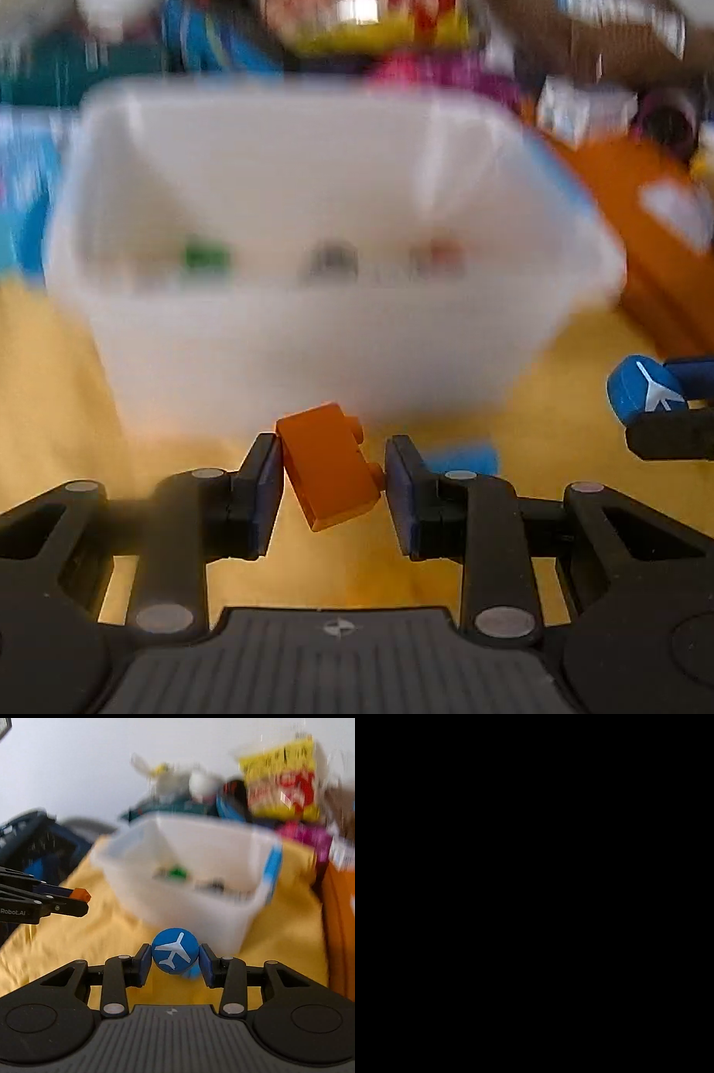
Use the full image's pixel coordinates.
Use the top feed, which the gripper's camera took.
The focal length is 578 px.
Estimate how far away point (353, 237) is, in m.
0.433
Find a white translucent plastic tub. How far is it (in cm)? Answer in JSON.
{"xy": [334, 311], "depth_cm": 24.4}
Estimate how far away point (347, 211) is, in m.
0.417
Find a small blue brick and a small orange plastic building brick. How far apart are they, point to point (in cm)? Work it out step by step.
Small blue brick: at (461, 455), depth ≈ 31.4 cm
Small orange plastic building brick: at (332, 465), depth ≈ 14.9 cm
Difference across the image ≈ 8.3 cm
Depth difference = 31.4 − 14.9 = 16.5 cm
Total distance = √(difference across the image² + depth difference²) = √(8.3² + 16.5²) = 18.5 cm
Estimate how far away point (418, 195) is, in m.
0.419
